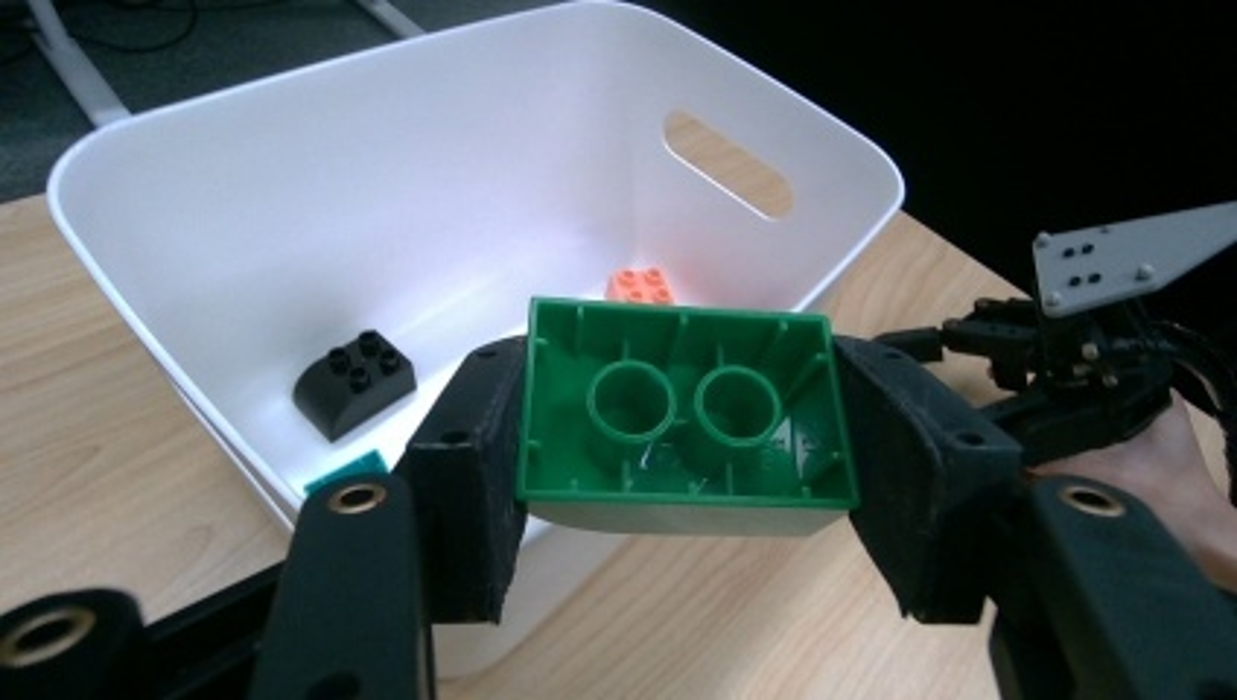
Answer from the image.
The estimated depth of the small orange-red plastic brick at (x=637, y=284) from the camera is 0.364 metres.
Between the small orange-red plastic brick at (x=637, y=284) and the small black plastic brick at (x=363, y=377), the distance is 0.157 metres.
By my estimate, the small black plastic brick at (x=363, y=377) is 0.285 metres from the camera.
The true width of the small black plastic brick at (x=363, y=377) is 0.034 metres.
